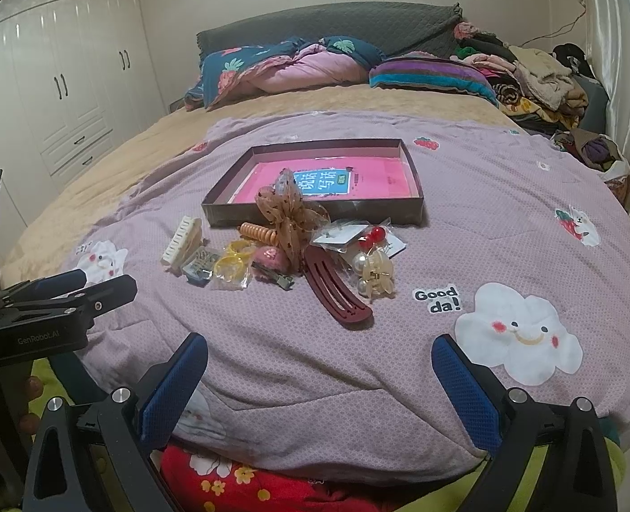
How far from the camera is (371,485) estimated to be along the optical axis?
0.207 metres

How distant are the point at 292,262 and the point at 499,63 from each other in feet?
5.987

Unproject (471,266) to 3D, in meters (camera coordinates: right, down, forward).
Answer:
(0.174, 0.011, 0.273)

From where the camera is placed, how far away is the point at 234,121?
0.782 metres

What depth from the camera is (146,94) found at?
6.908 ft

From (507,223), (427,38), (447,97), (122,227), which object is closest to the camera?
(507,223)

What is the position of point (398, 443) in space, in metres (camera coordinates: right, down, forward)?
(0.070, 0.157, 0.186)

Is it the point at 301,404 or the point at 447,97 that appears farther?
the point at 447,97

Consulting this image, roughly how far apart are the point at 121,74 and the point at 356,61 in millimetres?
2265

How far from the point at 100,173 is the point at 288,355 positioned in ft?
3.892

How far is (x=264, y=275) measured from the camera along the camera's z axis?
295 mm

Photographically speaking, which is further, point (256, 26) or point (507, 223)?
point (256, 26)

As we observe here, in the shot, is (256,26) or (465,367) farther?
(256,26)

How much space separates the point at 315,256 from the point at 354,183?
0.624 ft

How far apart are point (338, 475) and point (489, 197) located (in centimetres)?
42.4

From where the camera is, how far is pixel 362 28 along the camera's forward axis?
1.520 meters

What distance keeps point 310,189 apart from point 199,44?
2.454 m

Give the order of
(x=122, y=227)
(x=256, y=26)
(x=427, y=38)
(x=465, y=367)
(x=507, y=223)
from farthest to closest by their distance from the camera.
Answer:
1. (x=256, y=26)
2. (x=427, y=38)
3. (x=122, y=227)
4. (x=507, y=223)
5. (x=465, y=367)

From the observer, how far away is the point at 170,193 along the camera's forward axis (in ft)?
1.679

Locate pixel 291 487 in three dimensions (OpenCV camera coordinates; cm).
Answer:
(-2.7, 25.0, 21.9)

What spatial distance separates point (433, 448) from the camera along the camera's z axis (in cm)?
17.6

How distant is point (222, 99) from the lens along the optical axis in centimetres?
130.1

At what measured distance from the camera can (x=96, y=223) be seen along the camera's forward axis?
1.472ft
